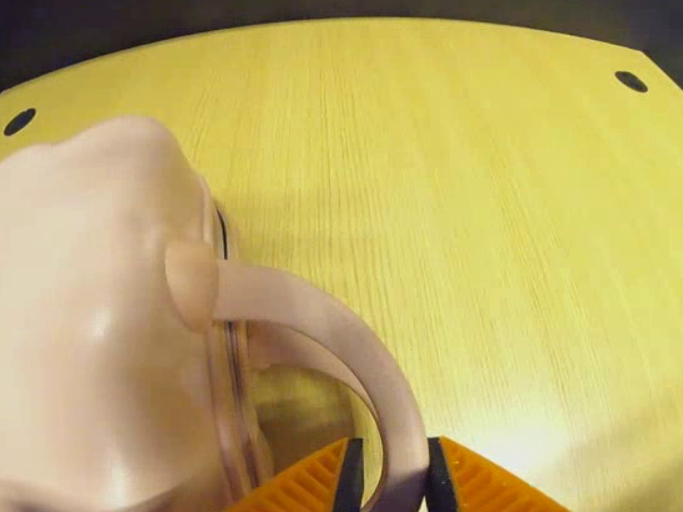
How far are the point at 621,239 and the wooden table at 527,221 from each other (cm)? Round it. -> ~8 cm
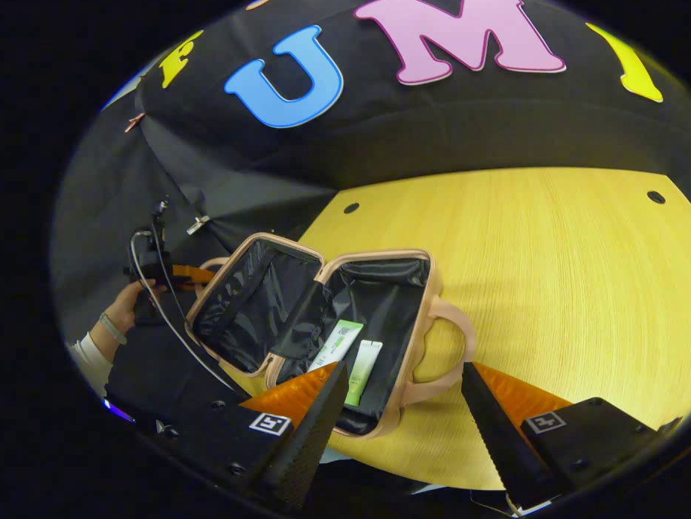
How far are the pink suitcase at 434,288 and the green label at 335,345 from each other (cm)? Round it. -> ~20 cm
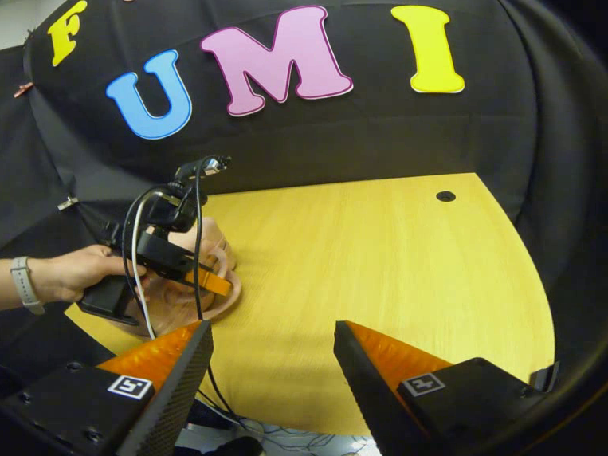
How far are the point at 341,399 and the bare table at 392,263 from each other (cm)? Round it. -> ~32 cm
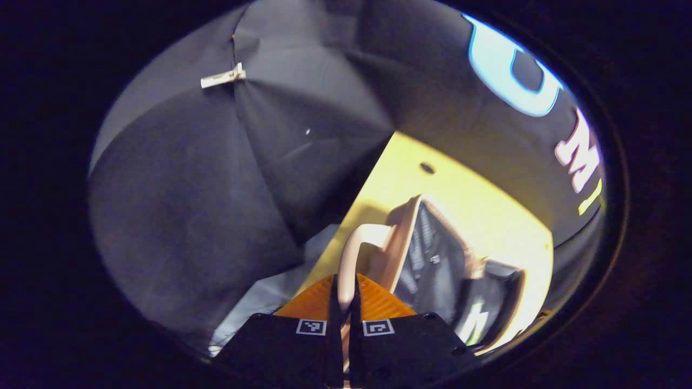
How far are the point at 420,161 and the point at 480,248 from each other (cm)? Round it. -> ~35 cm
